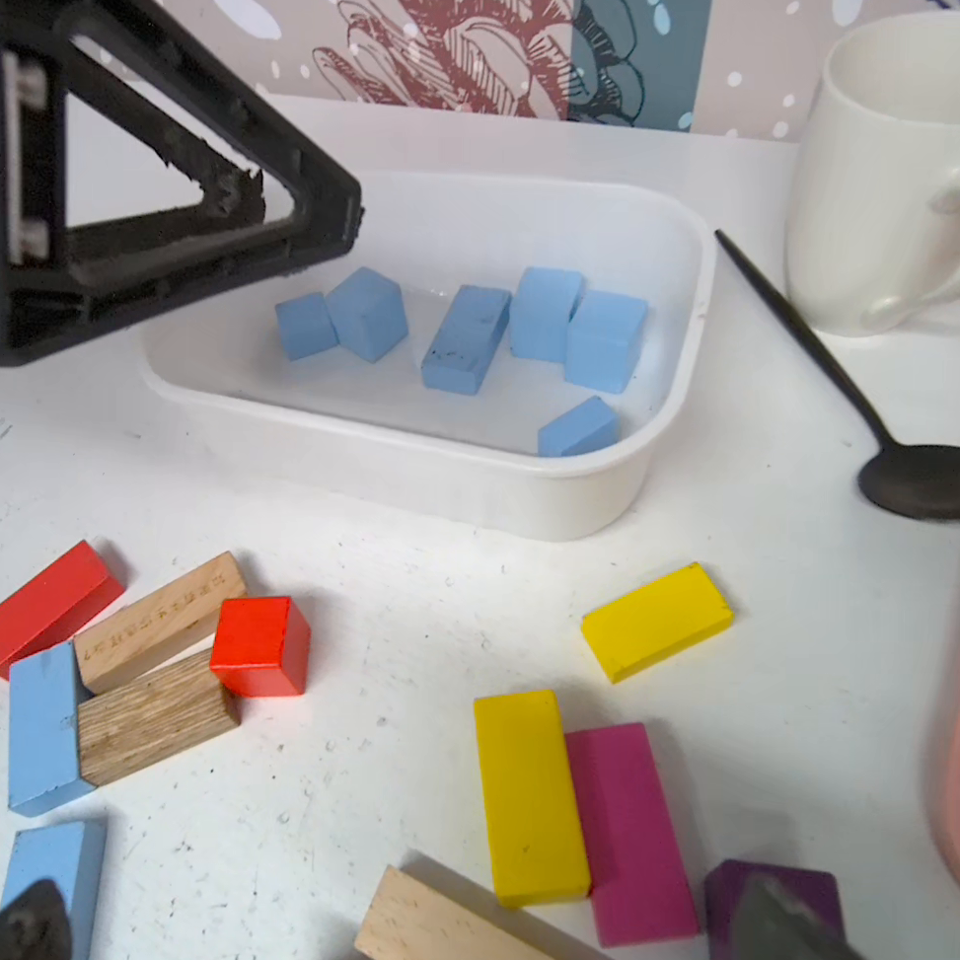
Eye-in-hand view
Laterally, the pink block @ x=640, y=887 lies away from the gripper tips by 2.8in right.
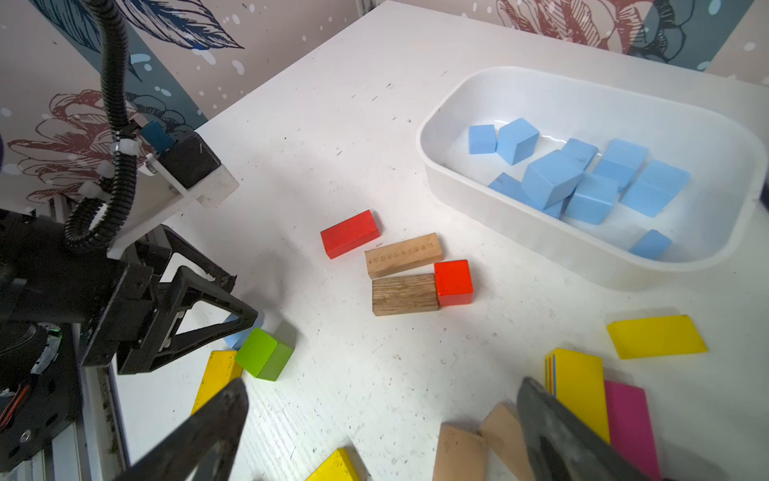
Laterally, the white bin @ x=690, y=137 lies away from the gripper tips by 10.4in right.
